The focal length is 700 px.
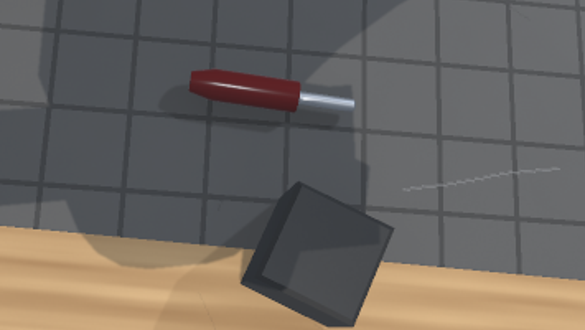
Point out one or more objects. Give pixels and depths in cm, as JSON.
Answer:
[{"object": "plug", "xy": [261, 91], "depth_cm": 20.9}, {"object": "block", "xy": [318, 256], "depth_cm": 18.2}]

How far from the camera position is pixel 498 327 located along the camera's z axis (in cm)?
21.8

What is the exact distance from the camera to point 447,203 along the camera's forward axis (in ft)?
0.73

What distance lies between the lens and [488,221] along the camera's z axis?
225 mm

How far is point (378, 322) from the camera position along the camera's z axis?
210 millimetres

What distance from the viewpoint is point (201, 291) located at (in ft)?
0.66

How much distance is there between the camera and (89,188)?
201 millimetres

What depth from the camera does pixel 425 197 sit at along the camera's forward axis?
223mm
